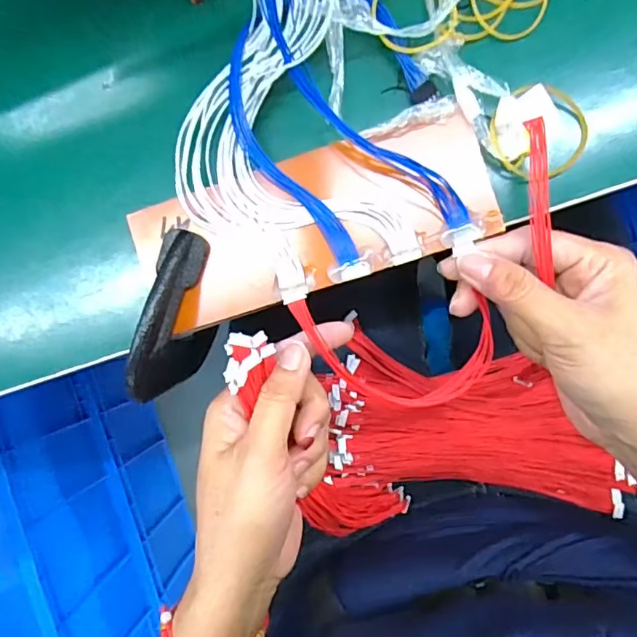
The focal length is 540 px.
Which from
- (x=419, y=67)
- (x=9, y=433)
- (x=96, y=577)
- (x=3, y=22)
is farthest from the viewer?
(x=96, y=577)

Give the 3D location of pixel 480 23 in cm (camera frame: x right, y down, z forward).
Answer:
(8.6, -15.7, 28.6)

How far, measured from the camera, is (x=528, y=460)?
1.345ft

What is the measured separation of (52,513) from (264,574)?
563mm

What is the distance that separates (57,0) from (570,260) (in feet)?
1.42

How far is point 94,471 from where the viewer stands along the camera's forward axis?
81.9 cm

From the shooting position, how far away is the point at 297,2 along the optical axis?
0.27 m

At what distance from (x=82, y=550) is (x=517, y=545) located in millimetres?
639

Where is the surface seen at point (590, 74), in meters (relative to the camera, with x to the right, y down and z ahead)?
(0.145, -0.130, 0.286)

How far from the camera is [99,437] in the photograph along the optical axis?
2.792 ft

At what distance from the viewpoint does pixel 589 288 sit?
267mm

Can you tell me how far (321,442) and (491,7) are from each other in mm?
254

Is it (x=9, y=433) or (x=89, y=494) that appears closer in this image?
(x=9, y=433)

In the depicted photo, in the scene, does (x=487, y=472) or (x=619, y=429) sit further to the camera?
(x=487, y=472)

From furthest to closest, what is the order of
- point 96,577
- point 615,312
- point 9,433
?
point 96,577, point 9,433, point 615,312

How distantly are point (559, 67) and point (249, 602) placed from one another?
0.32 m

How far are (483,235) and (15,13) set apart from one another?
15.71 inches

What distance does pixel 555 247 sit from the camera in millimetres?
279

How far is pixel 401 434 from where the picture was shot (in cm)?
40.5

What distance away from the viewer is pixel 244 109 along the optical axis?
0.28m

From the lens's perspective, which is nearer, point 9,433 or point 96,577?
point 9,433

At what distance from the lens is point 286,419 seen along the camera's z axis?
277 millimetres

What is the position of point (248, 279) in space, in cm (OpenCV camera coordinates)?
(-3.9, -2.2, 29.7)
